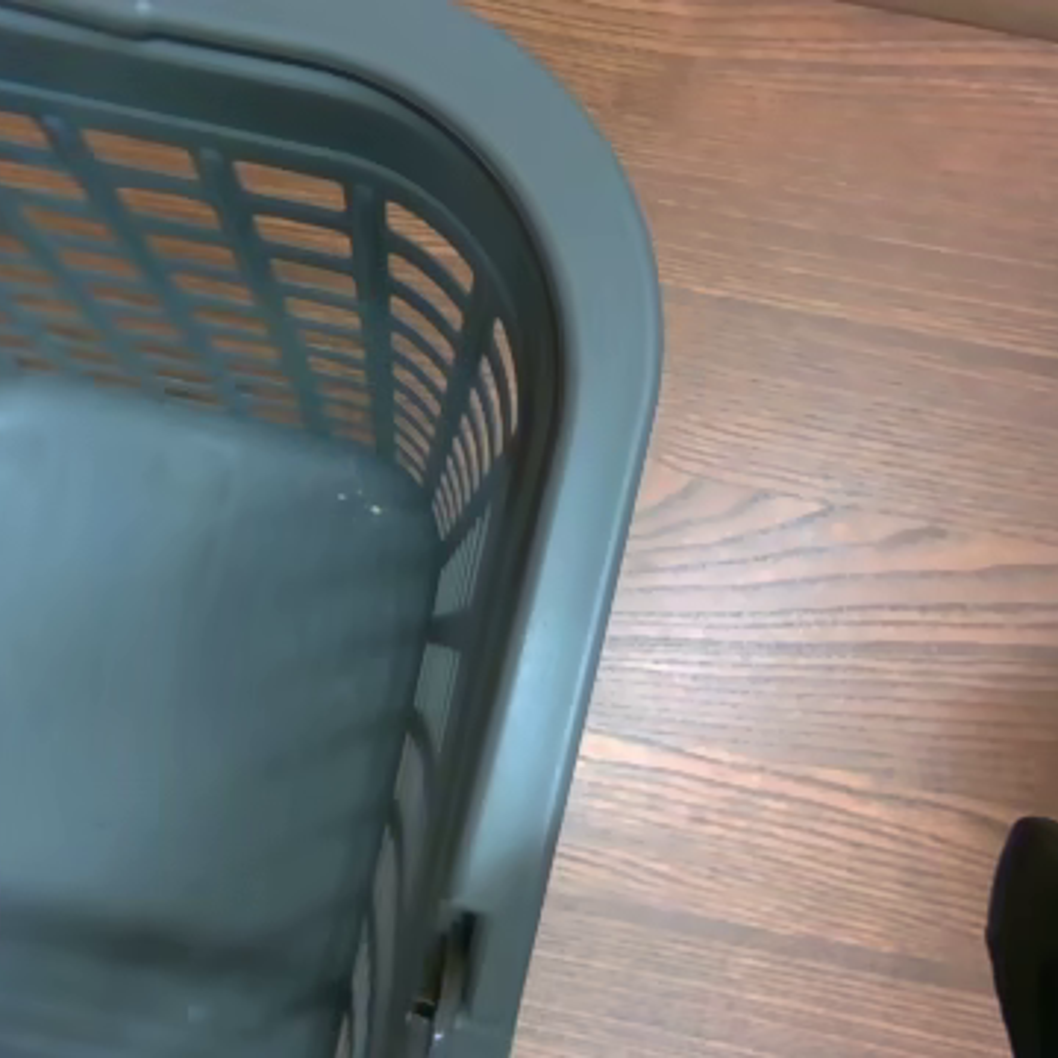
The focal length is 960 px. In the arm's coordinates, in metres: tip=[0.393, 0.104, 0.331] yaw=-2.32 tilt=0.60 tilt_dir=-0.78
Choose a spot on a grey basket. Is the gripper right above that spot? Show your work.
Grey basket: at (95, 321)
Spot straight below the gripper: (461, 804)
Offset right in the image ≈ -0.127 m
Offset up in the image ≈ 0.140 m
Image right, in the arm's axes = (cos(yaw), sin(yaw)) = (cos(-2.32), sin(-2.32)) = (-0.681, -0.732)
Image up, in the arm's axes = (-sin(yaw), cos(yaw)) = (0.732, -0.681)
Move = offset right × image right + offset up × image up = -0.127 × (-0.681, -0.732) + 0.140 × (0.732, -0.681) = (0.189, -0.002) m
New position = tip + move = (0.393, 0.104) + (0.189, -0.002) = (0.582, 0.102) m
Distance to move = √(0.189² + (-0.002)²) = 0.189 m
Lined up (within 0.02 m)? 0.189 ≥ 0.02, so no
